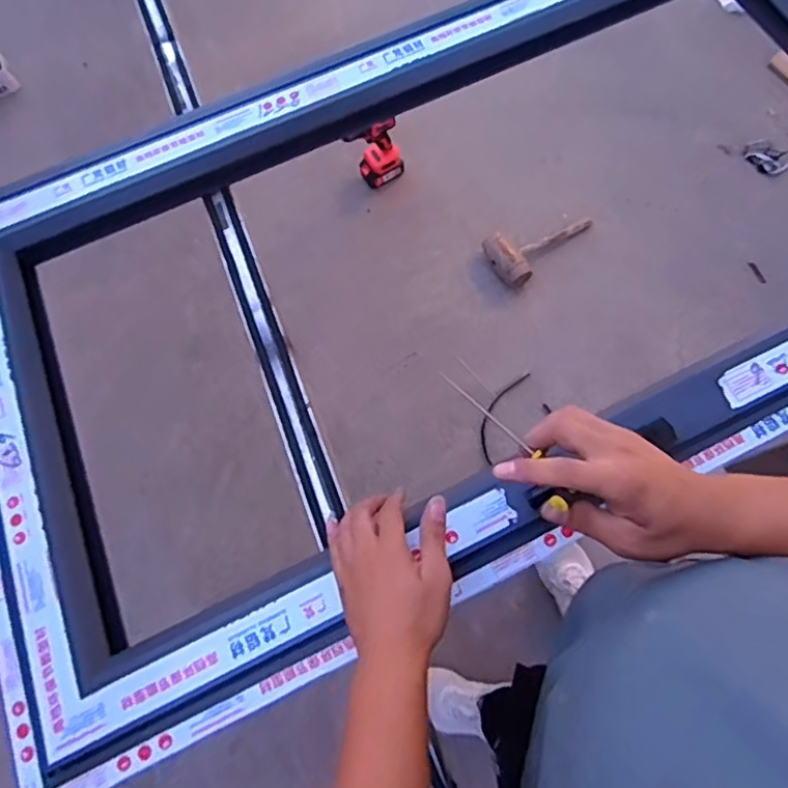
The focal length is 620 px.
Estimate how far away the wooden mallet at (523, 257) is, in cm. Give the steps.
Edge pixels: (505, 288), (587, 218)
Real span ~ 29.6 cm
Span in the image = sqrt((587 - 505)**2 + (288 - 218)**2) = 108 px
Distance = focal length * real span / span in the image = 620 * 29.6 / 108 = 169.9 cm
